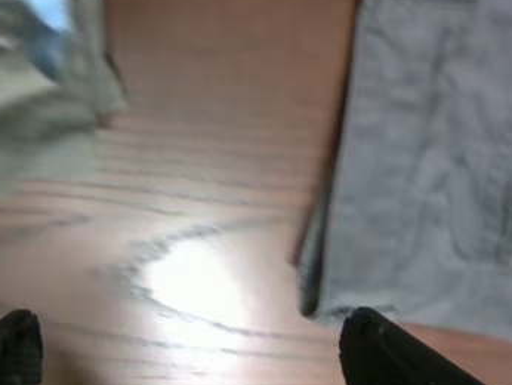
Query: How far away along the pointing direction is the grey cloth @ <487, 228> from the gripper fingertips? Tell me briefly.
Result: 5.8 inches.
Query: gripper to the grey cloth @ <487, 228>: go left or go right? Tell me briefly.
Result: Should be right.
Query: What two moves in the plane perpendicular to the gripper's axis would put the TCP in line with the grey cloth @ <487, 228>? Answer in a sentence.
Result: Move 6.4 inches right and 2.9 inches down.
